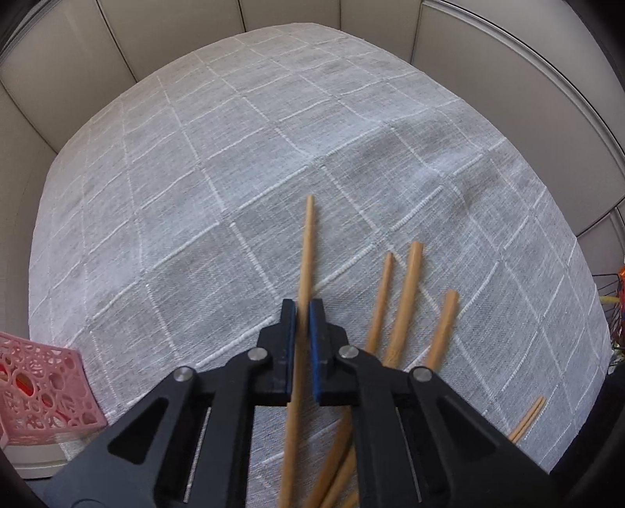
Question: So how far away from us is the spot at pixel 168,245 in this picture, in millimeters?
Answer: about 146mm

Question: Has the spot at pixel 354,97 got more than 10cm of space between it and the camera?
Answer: yep

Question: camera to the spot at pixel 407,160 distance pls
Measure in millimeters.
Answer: about 159mm

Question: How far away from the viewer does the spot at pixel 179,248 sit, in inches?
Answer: about 5.7in

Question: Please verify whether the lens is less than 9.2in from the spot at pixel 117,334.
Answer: yep

